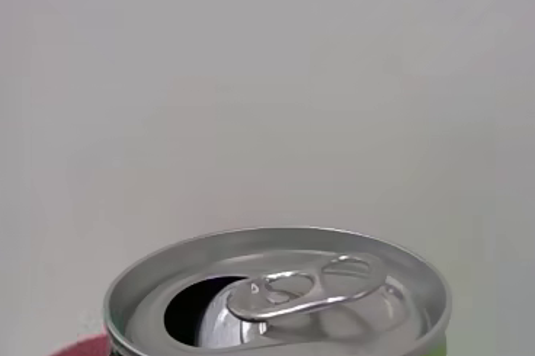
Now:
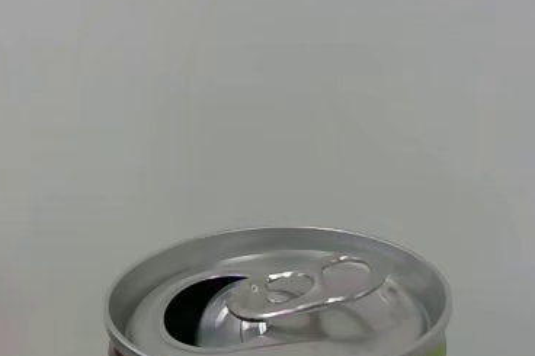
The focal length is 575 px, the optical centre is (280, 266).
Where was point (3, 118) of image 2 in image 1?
[277, 152]
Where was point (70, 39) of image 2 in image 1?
[343, 103]
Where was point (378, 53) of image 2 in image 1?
out of view
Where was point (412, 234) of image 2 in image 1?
out of view
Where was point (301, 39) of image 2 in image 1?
[521, 116]
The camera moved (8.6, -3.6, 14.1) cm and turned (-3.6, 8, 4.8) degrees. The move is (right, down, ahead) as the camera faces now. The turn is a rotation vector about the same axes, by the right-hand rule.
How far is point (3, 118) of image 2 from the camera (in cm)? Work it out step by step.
Match in image 1: (277, 152)
Lens distortion: small
Corrected for the turn = (277, 152) rotated by (3.6, -8, -4.8) degrees = (184, 116)
Disparity in x = 184 - 3 = 181 px
Pixels from centre = 184 - 280 = -96 px
Depth = (focal length · move right - pixels from centre · move ahead) / disparity = (575 · 8.6 - (-96) · 14.1) / 181 = (4945 - (-1353.6)) / 181 = 6298.6 / 181 = 34.8 cm
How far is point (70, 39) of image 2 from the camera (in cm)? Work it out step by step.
Match in image 1: (343, 103)
Lens distortion: small
Corrected for the turn = (343, 103) rotated by (3.6, -8, -4.8) degrees = (247, 62)
Disparity in x = 247 - 70 = 177 px
Pixels from centre = 247 - 280 = -33 px
Depth = (focal length · move right - pixels from centre · move ahead) / disparity = (575 · 8.6 - (-33) · 14.1) / 177 = (4945 - (-465.3)) / 177 = 5410.3 / 177 = 30.6 cm
